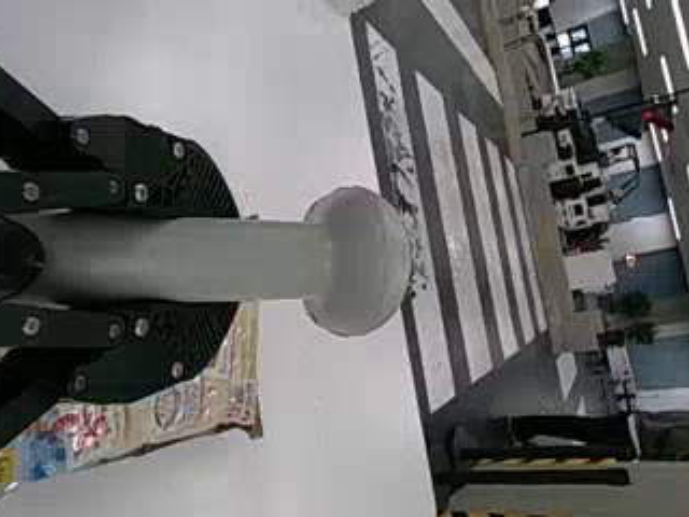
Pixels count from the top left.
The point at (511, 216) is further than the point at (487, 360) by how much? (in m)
1.84
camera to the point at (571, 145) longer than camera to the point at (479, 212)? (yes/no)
yes
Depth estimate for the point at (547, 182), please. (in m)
7.61
